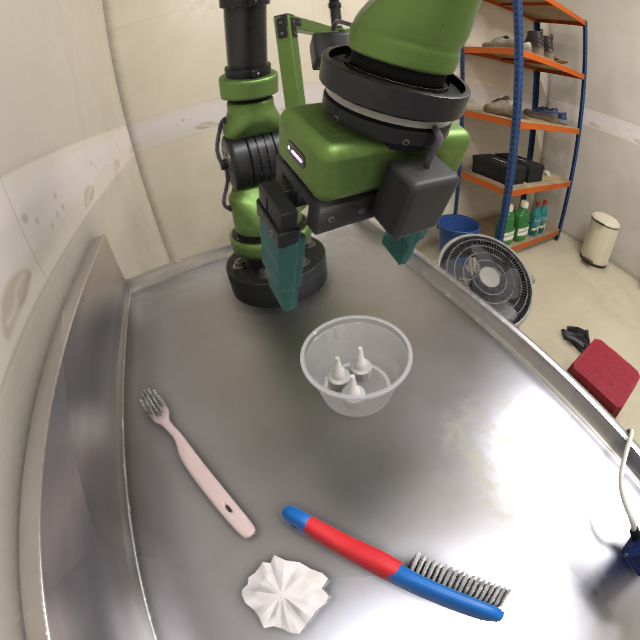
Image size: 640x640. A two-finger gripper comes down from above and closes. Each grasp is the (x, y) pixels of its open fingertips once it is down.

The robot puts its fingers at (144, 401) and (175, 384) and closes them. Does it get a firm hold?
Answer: No

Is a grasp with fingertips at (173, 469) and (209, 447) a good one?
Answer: Yes

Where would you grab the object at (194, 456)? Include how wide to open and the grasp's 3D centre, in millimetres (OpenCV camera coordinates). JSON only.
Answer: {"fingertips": [[176, 469], [205, 448]], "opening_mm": 41, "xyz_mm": [-140, 151, 316]}

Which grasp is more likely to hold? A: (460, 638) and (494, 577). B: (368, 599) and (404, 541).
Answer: B

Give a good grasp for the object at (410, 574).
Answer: [[376, 590], [400, 550]]

